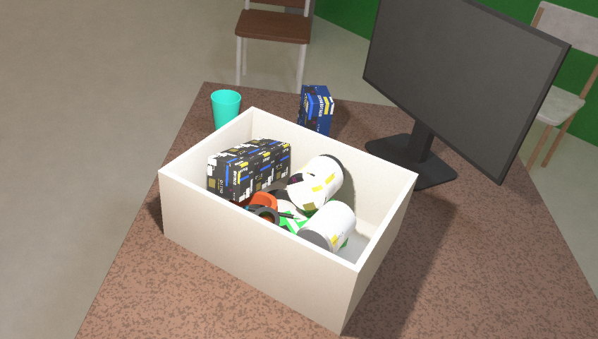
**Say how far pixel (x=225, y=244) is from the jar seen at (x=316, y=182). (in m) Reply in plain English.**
That's roughly 0.201 m.

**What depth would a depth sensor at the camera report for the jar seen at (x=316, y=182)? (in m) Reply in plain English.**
Roughly 0.831 m from the viewpoint.

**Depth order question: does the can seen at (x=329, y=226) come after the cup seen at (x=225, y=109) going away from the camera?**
No

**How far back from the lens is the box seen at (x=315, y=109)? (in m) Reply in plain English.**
The depth is 1.106 m.

